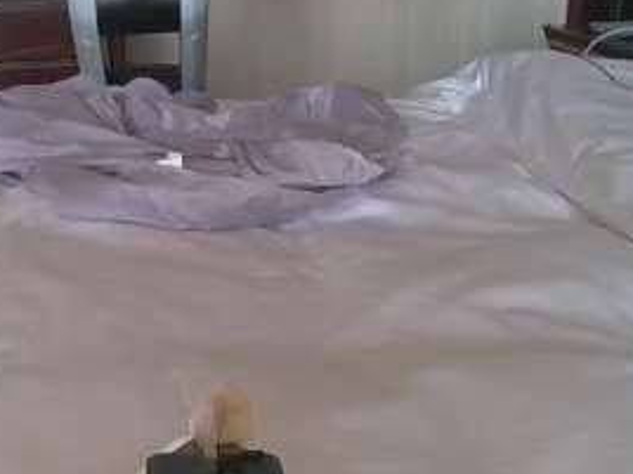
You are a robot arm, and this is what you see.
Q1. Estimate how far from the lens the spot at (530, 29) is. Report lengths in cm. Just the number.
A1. 349.1

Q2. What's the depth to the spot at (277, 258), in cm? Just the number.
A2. 78.3

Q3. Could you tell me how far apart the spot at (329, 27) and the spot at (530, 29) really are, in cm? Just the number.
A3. 72.0

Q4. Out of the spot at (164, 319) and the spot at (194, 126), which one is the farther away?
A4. spot at (194, 126)

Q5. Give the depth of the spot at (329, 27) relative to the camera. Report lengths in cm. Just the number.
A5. 337.2

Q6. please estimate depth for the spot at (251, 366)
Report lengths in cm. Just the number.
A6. 58.1

